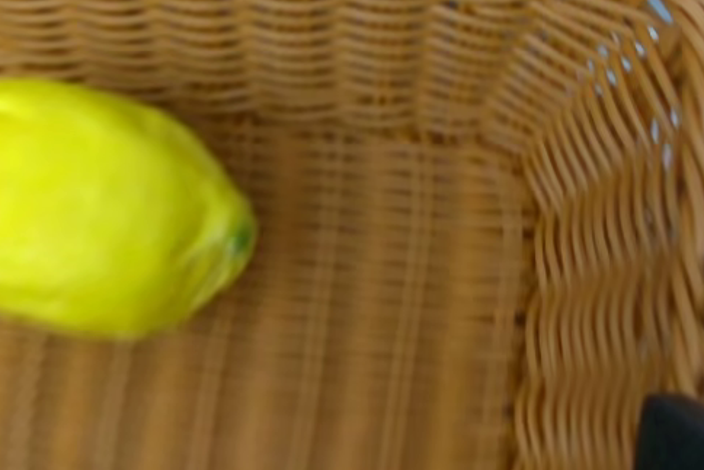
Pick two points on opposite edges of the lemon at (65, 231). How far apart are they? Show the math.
Actual span ≈ 5.5 cm
Endpoints: (40, 324), (103, 93)
Span in the image = √((103 − 40)² + (324 − 93)²) = 239 px
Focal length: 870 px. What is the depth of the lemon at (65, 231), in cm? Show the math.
Depth = focal length × actual span ÷ span in the image = 870 × 5.5 ÷ 239 = 20.0 cm
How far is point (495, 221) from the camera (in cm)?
23.7
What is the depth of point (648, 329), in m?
0.188
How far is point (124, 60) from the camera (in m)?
0.238
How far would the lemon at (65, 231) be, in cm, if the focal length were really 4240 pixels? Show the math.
Depth = focal length × actual span ÷ span in the image = 4240 × 5.5 ÷ 239 = 97.6 cm
